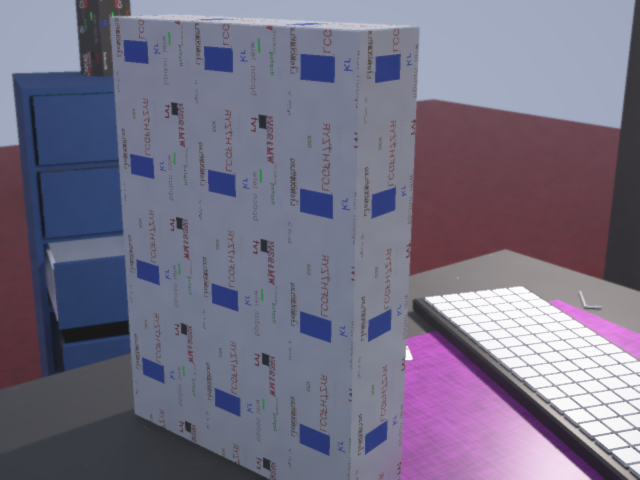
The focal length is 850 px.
(1) Does the box at (269, 235) lie beyond 9 inches of the camera? (yes/no)
Solution: Yes.
(2) Does the spot at (73, 346) lie beyond 80 inches of the camera? (yes/no)
Solution: No.
(3) Does the spot at (630, 187) lie beyond 50 inches of the camera? (yes/no)
Solution: Yes.
(4) Does the spot at (277, 254) lie beyond 10 inches of the camera? (yes/no)
Solution: Yes.
(5) Does the spot at (326, 73) lie beyond 39 inches of the camera? (yes/no)
Solution: No.
(6) Does the spot at (128, 105) lie beyond 50 inches of the camera? (yes/no)
Solution: No.
(7) How much distance lies between the spot at (128, 105) and the box at (269, 235), point to point, in inches?
Solution: Looks like 5.7 inches.
